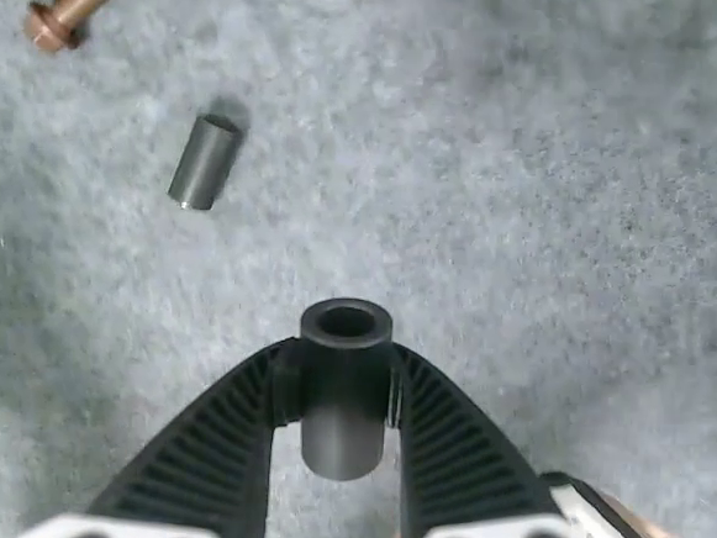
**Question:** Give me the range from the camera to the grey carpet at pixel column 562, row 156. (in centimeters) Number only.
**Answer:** 21

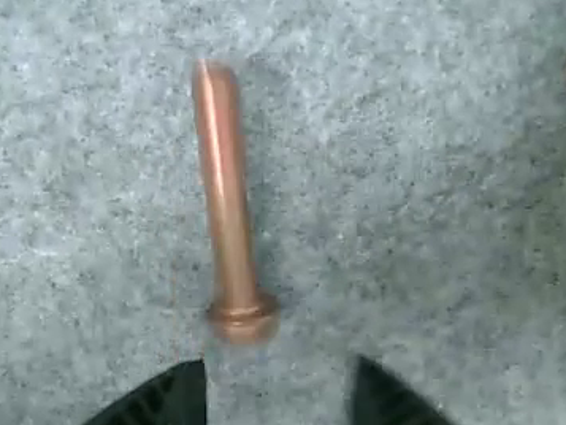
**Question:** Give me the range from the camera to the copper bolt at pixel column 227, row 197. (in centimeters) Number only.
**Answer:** 18

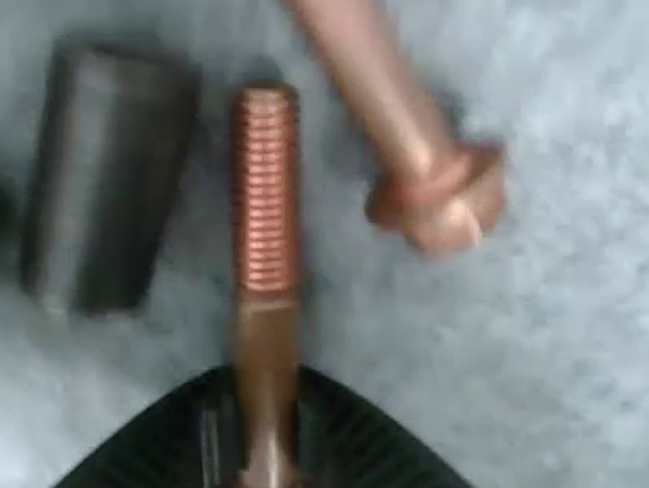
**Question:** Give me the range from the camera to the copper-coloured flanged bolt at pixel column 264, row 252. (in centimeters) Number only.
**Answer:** 10

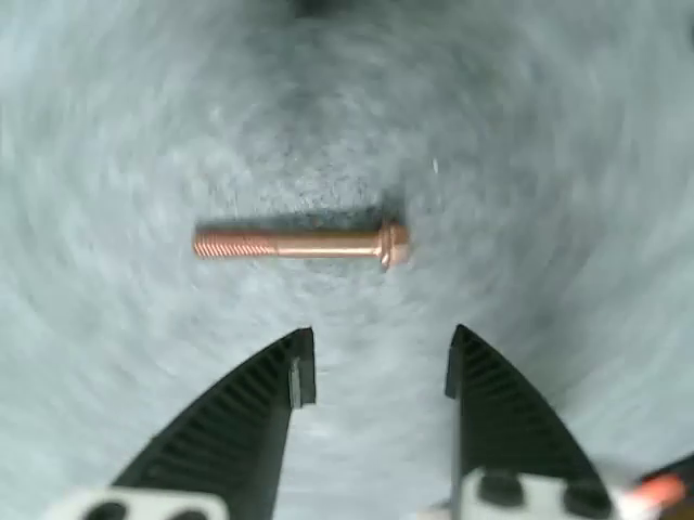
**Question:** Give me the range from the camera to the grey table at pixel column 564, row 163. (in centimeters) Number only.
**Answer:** 17

